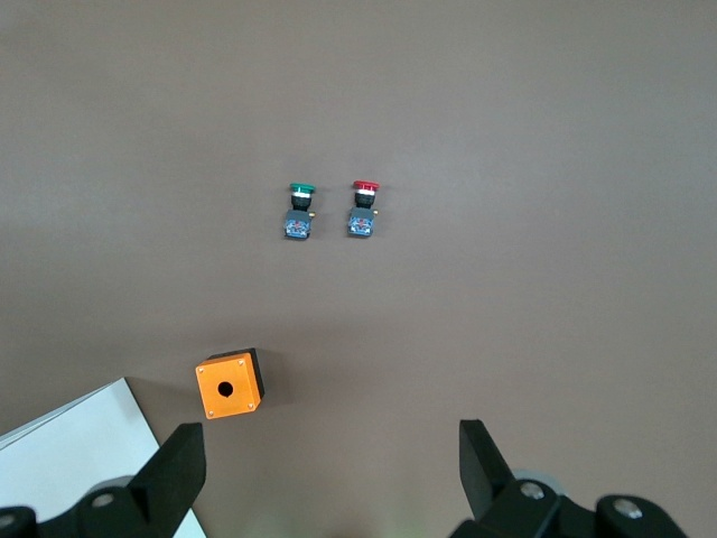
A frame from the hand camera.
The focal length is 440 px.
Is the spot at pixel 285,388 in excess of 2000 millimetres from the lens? no
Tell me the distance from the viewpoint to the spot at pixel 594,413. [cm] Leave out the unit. 67.5
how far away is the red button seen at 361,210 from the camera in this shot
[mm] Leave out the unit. 631
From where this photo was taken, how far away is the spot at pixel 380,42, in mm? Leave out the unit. 634
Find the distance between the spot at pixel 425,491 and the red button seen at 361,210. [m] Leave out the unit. 0.455
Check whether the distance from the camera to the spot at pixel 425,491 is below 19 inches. no
